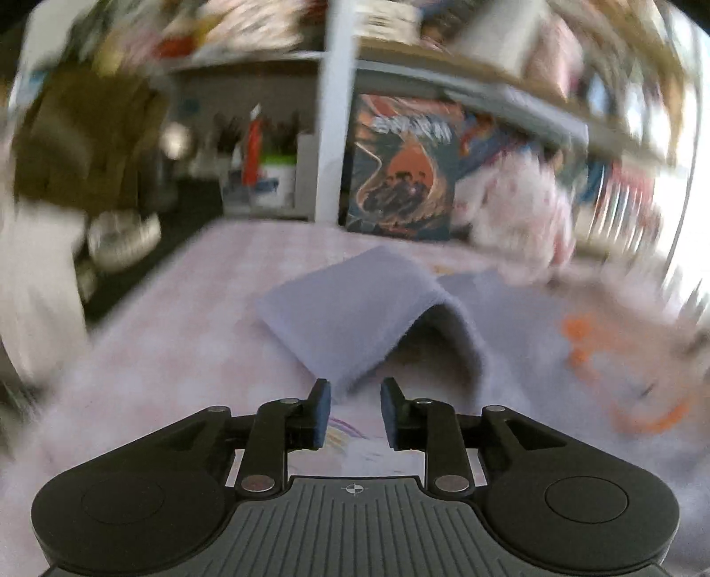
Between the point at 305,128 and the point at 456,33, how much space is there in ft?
1.241

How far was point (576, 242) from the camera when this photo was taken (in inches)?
24.44

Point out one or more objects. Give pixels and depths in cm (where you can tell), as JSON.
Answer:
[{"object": "poster-cover book", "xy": [402, 169], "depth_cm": 49.1}, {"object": "olive garment", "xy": [80, 138]}]

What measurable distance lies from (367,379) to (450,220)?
1.164 ft

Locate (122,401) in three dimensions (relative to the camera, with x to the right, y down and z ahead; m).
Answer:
(-0.161, 0.066, 0.180)

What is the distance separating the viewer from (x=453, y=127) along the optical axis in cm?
46.1

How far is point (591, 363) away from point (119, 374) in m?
0.417

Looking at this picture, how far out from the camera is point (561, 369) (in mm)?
254

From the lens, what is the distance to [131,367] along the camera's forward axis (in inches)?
8.23

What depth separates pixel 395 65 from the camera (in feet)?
1.708

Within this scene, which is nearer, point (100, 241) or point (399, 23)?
point (100, 241)

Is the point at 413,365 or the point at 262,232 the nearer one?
the point at 413,365

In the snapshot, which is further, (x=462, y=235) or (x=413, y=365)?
(x=462, y=235)

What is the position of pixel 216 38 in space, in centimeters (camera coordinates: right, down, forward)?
(-21.8, -41.8, 35.7)

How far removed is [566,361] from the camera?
0.263 meters

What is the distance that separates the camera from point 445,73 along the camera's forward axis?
1.656 ft

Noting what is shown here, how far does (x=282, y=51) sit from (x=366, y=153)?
24.2 cm

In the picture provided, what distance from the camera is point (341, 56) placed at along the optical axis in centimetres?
41.1
